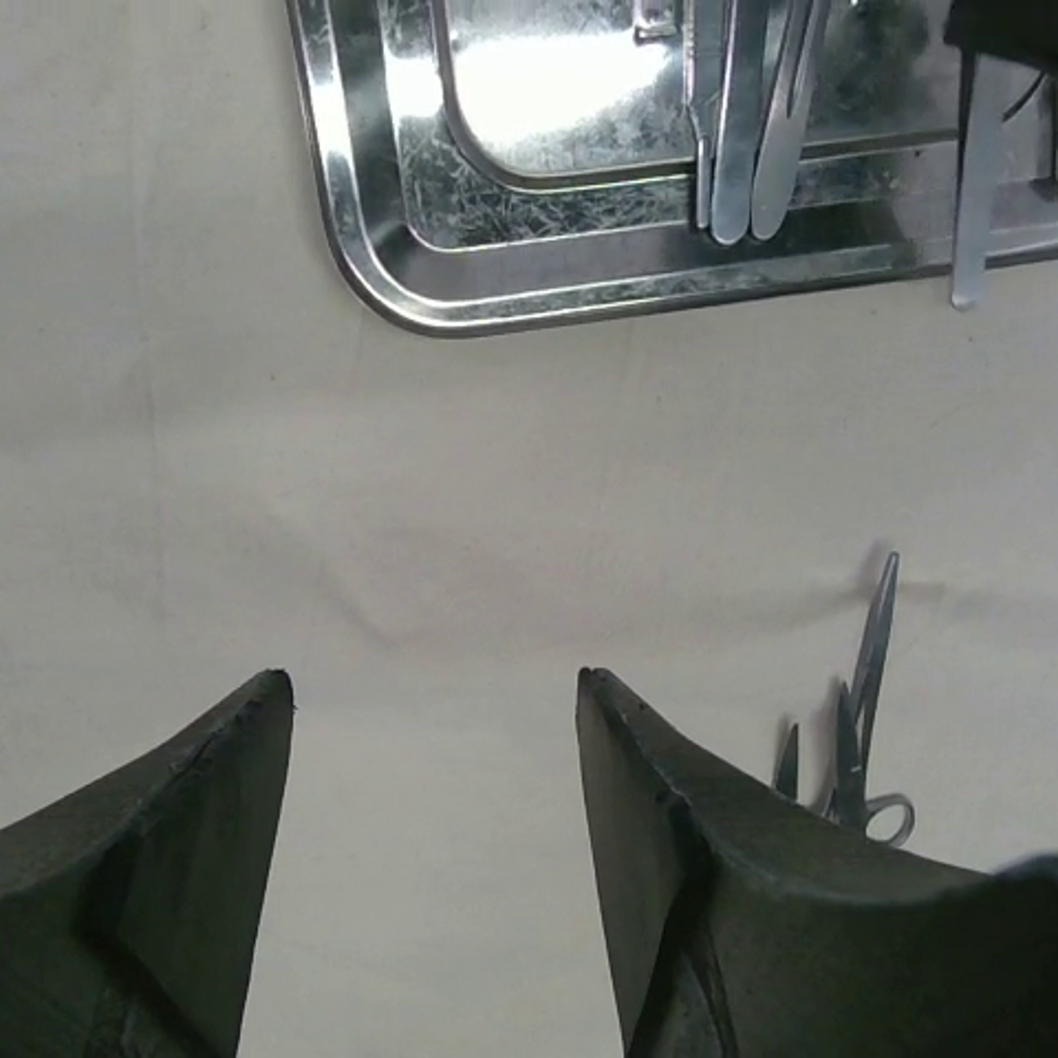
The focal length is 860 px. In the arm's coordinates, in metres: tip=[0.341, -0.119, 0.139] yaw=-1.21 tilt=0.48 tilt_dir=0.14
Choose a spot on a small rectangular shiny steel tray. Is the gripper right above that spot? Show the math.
Small rectangular shiny steel tray: pixel (510, 148)
Spot straight below the gripper: (407, 467)
Offset right in the image ≈ 0.030 m
Offset up in the image ≈ 0.089 m
Image right, in the arm's axes = (cos(yaw), sin(yaw)) = (cos(-1.21), sin(-1.21)) = (0.353, -0.936)
Image up, in the arm's axes = (-sin(yaw), cos(yaw)) = (0.936, 0.353)
Move = offset right · image right + offset up · image up = 0.030 · (0.353, -0.936) + 0.089 · (0.936, 0.353) = (0.094, 0.003) m
Target = tip + move = (0.341, -0.119) + (0.094, 0.003) = (0.435, -0.116) m
Distance to move = √(0.094² + 0.003²) = 0.094 m
Lined up (within 0.02 m)? 0.094 ≥ 0.02, so no
